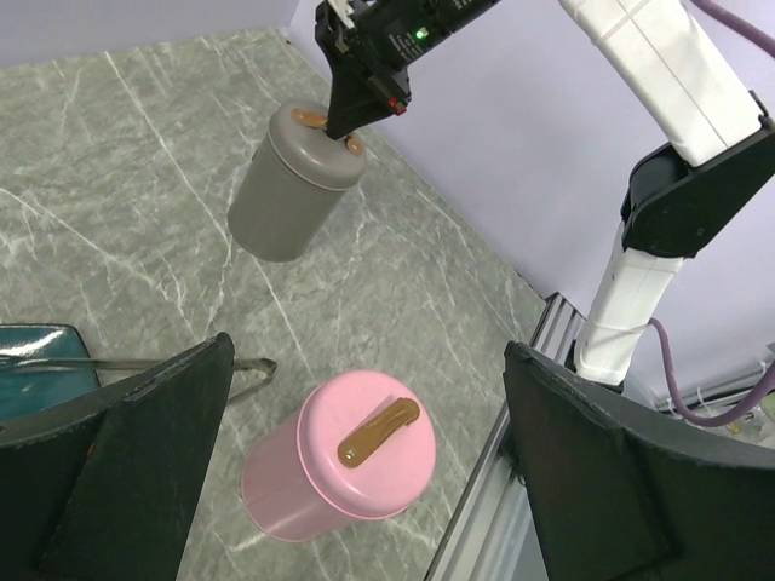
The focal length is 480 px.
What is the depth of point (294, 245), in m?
0.560
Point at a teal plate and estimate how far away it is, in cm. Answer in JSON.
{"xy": [28, 392], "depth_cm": 36.4}
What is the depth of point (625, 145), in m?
0.715
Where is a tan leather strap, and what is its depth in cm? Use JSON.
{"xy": [402, 412], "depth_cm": 35.1}
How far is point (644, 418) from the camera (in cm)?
8.6
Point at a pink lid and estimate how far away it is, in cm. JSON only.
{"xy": [391, 478], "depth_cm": 32.8}
